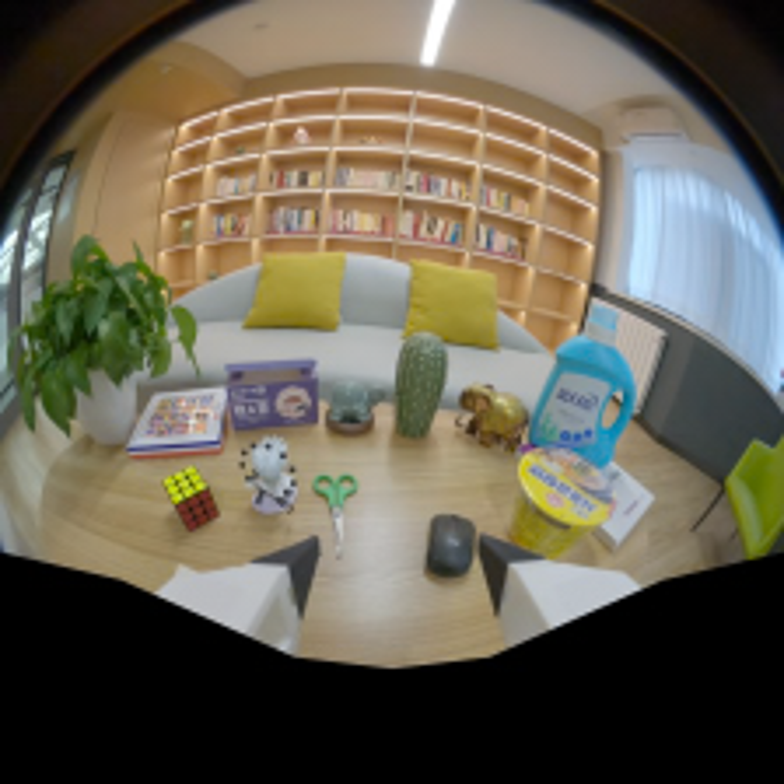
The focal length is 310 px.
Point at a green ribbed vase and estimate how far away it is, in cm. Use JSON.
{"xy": [421, 383], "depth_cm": 50.2}
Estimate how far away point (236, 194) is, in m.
1.828
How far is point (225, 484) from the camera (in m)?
0.403
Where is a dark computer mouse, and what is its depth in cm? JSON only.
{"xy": [449, 544], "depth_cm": 33.0}
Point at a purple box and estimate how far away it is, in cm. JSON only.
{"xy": [271, 393], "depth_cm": 50.8}
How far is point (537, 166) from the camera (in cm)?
181.4
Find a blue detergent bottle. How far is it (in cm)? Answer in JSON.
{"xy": [582, 404], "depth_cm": 45.5}
